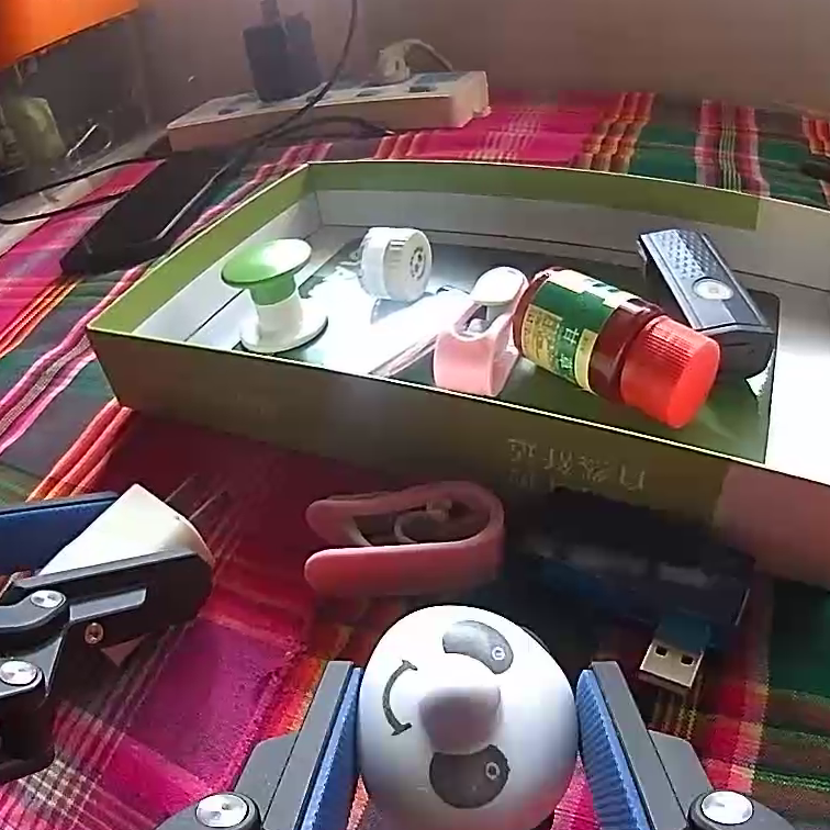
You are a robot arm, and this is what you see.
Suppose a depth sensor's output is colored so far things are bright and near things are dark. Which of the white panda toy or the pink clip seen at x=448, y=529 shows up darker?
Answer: the white panda toy
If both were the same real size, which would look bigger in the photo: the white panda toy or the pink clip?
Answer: the white panda toy
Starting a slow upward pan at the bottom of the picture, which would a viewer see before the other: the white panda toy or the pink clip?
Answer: the white panda toy
